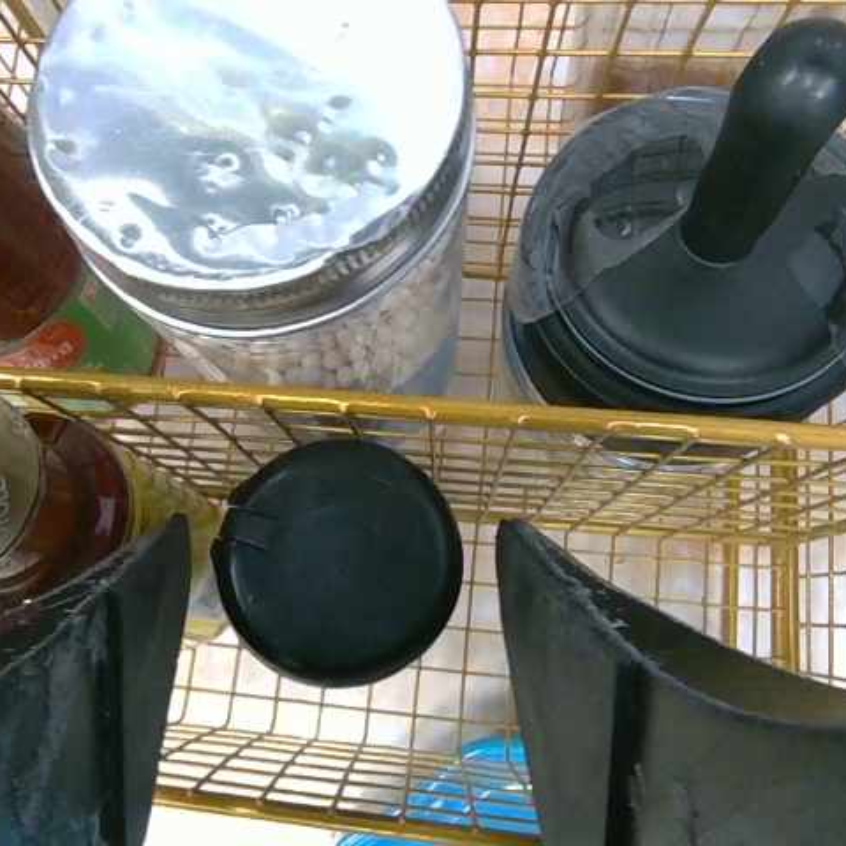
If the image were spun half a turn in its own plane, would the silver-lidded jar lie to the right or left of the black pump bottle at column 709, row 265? Right.
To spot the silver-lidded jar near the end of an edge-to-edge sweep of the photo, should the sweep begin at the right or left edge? Right.
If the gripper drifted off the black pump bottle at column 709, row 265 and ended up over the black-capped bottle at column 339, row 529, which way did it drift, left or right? Left.
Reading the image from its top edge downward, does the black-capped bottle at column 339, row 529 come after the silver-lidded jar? Yes.
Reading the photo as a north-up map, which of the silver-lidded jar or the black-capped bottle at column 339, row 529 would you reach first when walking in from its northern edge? The silver-lidded jar.
